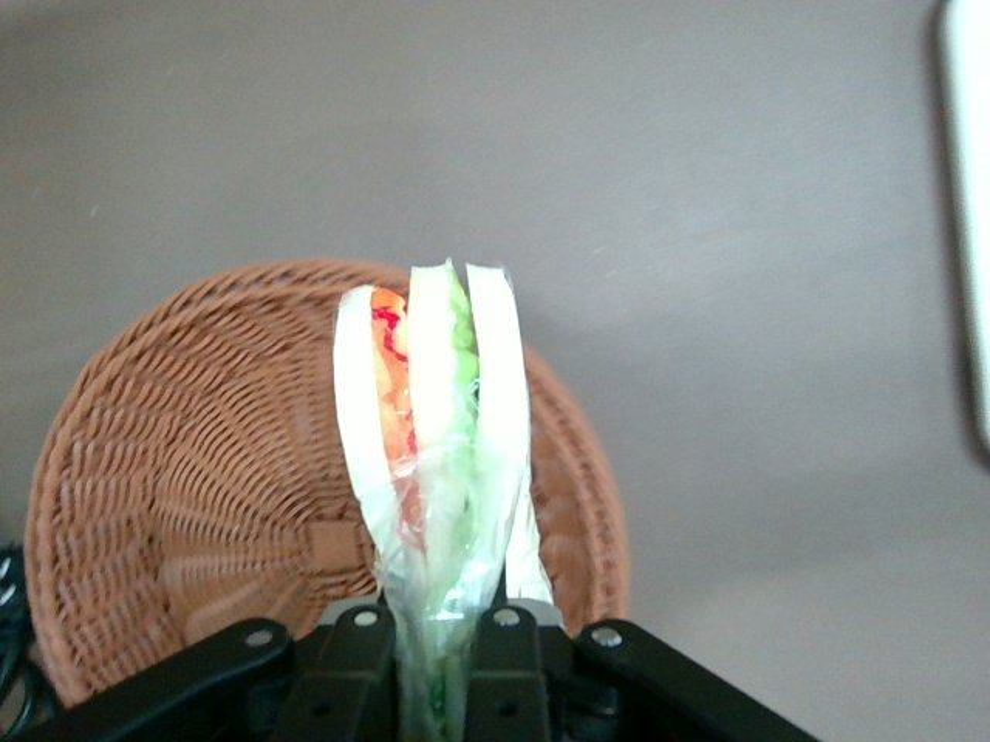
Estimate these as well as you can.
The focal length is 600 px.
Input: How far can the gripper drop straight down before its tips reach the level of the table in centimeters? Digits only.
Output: 16.8
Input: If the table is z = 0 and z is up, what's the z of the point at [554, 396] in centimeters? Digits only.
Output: 6.0
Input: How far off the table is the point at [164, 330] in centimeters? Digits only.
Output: 6.0
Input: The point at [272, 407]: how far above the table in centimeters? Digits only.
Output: 1.7
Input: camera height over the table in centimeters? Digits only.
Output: 32.8
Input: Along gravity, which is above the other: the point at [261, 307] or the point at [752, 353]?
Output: point at [261, 307]
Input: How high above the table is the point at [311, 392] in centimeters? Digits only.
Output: 1.8
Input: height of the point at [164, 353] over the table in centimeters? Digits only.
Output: 4.9
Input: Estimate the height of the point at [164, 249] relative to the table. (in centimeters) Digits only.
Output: 0.0
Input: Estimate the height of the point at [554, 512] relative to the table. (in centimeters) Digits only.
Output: 2.8
